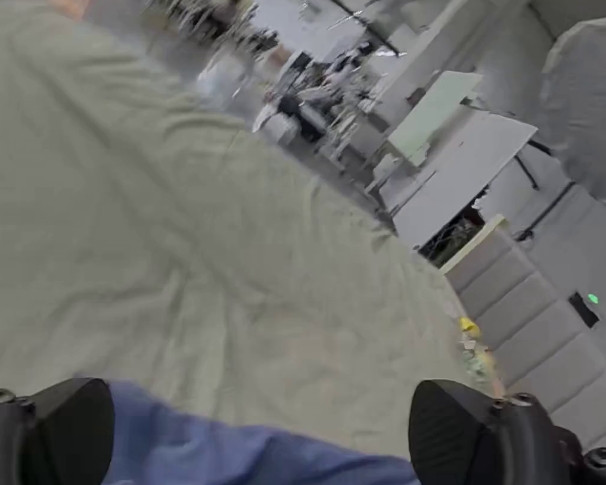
Point column 406, row 121 and point column 241, row 264: which one is nearer to the camera? Answer in a sentence. That's point column 241, row 264.
Let me know the depth of point column 145, row 302. Answer in a sentence. The camera is 0.34 m from point column 145, row 302.
distance from point column 145, row 302 to point column 496, row 89? Tell me briefly. Approximately 7.79 m.
How far would I have to move to get from point column 459, row 93 to point column 507, row 158 in a straight line? Tell me briefly. approx 1.66 m
What's the depth of point column 204, row 11 in this frame? Tell me briefly. Looks like 4.81 m.
depth of point column 459, row 93
Tell me briefly. 3.81 m from the camera.
Is point column 496, row 89 further back in the scene than point column 507, row 158? yes
